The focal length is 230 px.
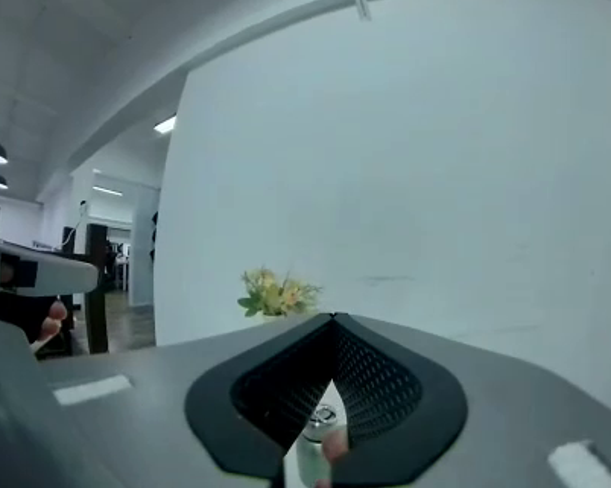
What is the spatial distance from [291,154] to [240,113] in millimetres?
337

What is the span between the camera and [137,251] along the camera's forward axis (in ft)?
12.870

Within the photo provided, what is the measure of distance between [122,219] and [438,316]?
19.046 feet

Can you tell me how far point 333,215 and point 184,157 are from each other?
0.775 metres

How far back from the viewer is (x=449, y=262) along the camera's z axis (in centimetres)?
49.2

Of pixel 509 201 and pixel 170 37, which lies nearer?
pixel 509 201

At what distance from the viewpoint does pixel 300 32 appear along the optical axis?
0.731 m

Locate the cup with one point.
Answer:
(313, 427)

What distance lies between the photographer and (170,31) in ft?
4.015

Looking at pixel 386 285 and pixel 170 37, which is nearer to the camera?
pixel 386 285

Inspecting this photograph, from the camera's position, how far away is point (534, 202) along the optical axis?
39.5 cm

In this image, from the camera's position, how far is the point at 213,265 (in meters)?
0.820

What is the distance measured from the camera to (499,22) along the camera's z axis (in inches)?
15.23

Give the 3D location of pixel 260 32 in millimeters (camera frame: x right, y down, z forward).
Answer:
(-249, -986, 821)

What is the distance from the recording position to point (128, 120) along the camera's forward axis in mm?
1568

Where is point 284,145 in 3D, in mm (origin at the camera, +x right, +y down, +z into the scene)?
(-73, -323, 714)

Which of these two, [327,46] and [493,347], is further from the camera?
[327,46]

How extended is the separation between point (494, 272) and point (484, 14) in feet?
2.918
